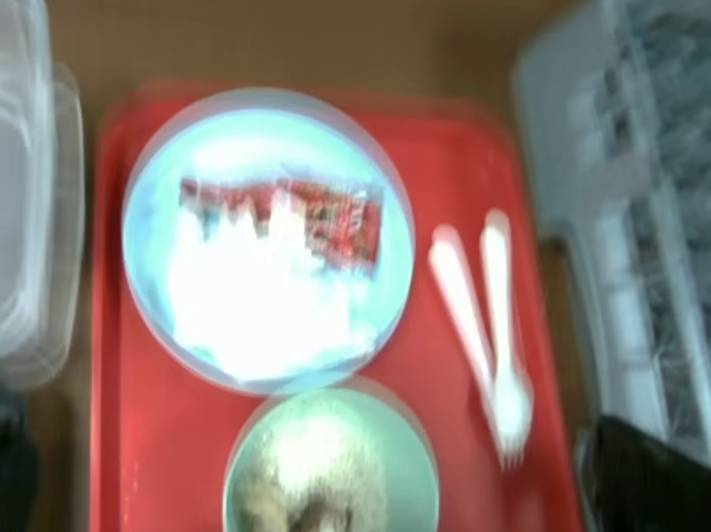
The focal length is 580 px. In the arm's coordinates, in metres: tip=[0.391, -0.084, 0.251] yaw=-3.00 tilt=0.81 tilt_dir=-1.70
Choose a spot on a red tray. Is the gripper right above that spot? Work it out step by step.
Red tray: at (170, 421)
Spot straight below the gripper: (188, 433)
Gap right in the image ~ -0.010 m
Gap up in the image ~ 0.007 m
Image right, in the arm's axes = (cos(yaw), sin(yaw)) = (cos(-3.00), sin(-3.00)) = (-0.990, -0.141)
Image up, in the arm's axes = (-sin(yaw), cos(yaw)) = (0.141, -0.990)
Move = gap right * image right + gap up * image up = -0.010 * (-0.990, -0.141) + 0.007 * (0.141, -0.990) = (0.011, -0.006) m
New position = tip + move = (0.391, -0.084) + (0.011, -0.006) = (0.402, -0.090) m
Length of the move = sqrt(0.011**2 + (-0.006)**2) = 0.013 m
Lined up (within 0.02 m)? 0.013 < 0.02, so yes
